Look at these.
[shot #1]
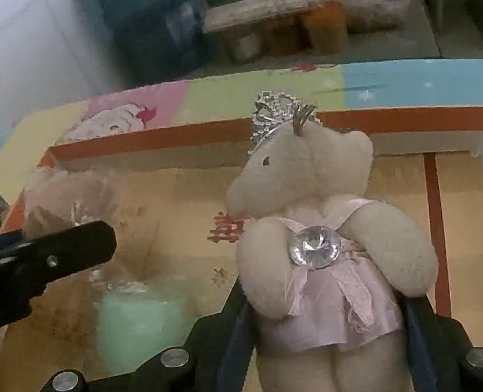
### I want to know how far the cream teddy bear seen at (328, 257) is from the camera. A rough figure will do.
104 mm

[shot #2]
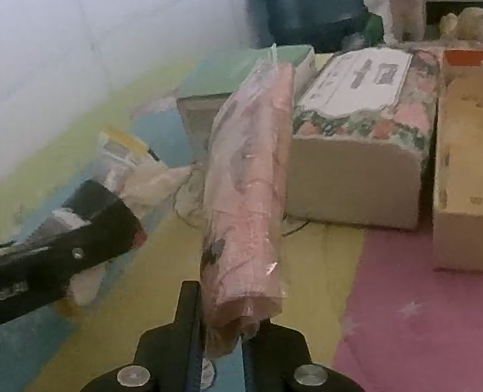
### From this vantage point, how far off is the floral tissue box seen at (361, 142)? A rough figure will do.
188 mm

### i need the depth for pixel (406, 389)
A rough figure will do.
140 mm

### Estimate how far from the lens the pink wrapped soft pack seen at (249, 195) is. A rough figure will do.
104 mm

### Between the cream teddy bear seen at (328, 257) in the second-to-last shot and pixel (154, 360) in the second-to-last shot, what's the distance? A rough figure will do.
55 mm

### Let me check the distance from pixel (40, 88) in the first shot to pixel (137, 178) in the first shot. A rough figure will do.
645 mm

